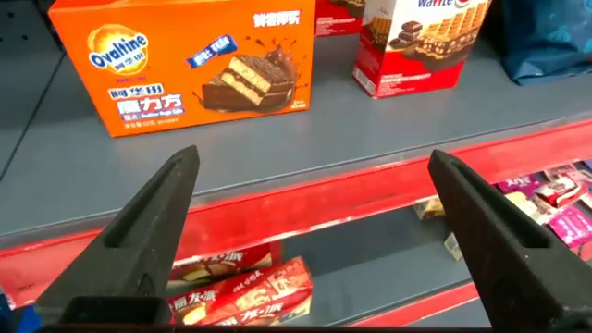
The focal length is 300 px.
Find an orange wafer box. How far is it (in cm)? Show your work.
Position in the image: (188, 63)
Opposite edges: (76, 68), (311, 68)
Apparent size = 311 - 76 = 235 px
Actual size ~ 18.5 cm
Depth = focal length * actual size / apparent size = 300 * 18.5 / 235 = 23.6 cm
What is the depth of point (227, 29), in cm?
23.1
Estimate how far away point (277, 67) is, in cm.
26.1
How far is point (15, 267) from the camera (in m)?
0.201
